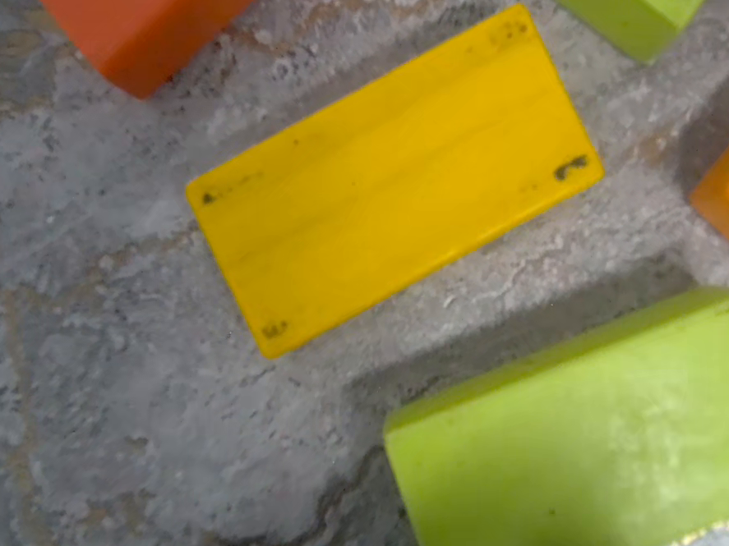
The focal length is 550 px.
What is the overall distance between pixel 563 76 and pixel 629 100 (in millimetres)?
12

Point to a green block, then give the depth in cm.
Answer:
(601, 452), 8.0 cm

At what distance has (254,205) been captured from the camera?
0.083 meters

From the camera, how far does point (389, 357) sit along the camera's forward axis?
0.314 feet

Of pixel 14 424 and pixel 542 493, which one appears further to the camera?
pixel 14 424

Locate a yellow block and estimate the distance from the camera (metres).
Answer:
[395, 181], 0.082 metres

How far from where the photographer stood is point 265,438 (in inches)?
3.84

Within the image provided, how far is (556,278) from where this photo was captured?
0.305 ft

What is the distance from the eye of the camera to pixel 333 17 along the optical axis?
96 millimetres

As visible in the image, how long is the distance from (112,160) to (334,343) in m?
0.048

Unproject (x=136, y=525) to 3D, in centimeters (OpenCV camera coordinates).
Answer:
(-3.9, 4.1, 10.0)

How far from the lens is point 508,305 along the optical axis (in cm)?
9.4

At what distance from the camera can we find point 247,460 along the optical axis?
0.321ft

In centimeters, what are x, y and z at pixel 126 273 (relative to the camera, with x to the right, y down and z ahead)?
(-4.0, 0.0, 9.9)

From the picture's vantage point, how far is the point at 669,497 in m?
0.078

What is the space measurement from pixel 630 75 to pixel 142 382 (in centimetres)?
9.8

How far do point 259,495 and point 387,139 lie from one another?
61 mm
